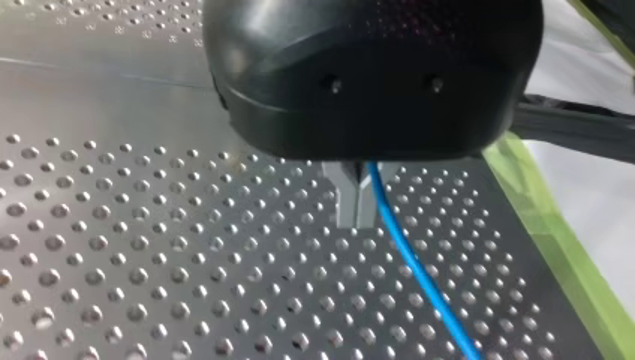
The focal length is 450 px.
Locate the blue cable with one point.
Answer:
[418,269]

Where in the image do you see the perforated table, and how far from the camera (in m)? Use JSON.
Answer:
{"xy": [150, 248], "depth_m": 0.247}

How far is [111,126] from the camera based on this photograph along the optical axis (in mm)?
292

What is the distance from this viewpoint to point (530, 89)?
0.518 metres

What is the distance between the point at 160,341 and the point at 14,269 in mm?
78

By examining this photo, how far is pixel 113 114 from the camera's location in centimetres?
29.8

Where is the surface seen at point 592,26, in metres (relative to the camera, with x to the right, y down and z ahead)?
(0.448, -0.279, 0.758)

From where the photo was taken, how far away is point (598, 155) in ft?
1.578

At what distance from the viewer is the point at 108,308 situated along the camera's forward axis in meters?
0.221

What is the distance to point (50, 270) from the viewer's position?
22.3cm

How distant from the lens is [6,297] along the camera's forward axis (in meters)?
0.209

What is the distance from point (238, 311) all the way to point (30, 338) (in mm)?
94

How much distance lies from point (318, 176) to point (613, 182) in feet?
1.031

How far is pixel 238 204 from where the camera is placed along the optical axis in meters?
0.284

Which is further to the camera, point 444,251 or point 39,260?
point 444,251

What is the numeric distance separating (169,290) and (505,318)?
208 mm

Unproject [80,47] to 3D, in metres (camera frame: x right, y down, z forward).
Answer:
(-0.175, -0.106, 0.329)

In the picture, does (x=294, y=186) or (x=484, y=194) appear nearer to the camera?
(x=294, y=186)

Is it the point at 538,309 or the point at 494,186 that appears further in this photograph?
the point at 494,186
